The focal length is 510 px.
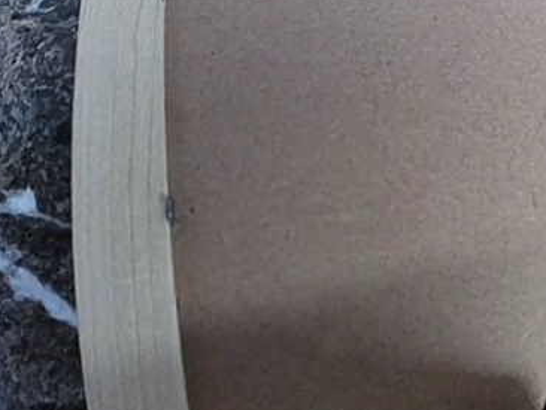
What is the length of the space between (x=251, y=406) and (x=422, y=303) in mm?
42

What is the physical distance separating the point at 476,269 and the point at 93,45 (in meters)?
0.102

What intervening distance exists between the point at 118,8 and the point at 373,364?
0.327ft

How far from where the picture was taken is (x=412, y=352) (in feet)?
0.339

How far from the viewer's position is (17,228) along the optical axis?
108 mm

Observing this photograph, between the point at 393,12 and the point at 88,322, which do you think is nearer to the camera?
the point at 88,322

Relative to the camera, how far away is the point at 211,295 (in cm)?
10.3

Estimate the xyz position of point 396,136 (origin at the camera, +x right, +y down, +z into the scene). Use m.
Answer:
(0.028, -0.016, 0.113)

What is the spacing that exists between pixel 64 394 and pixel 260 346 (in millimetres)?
45

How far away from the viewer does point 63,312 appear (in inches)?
4.16

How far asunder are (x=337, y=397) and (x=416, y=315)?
2.4 centimetres

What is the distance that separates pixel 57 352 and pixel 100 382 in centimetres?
1.7

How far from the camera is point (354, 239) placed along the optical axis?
0.355ft

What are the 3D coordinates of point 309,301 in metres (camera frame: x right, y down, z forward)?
(0.007, 0.020, 0.105)

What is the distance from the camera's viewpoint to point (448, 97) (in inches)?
4.59

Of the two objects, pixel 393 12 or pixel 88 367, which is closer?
pixel 88 367

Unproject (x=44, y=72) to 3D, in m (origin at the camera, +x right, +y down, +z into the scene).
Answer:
(-0.057, -0.032, 0.116)

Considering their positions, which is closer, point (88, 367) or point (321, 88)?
point (88, 367)

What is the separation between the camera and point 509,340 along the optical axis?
105mm

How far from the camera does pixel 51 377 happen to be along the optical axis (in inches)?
4.04

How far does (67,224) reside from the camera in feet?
0.359
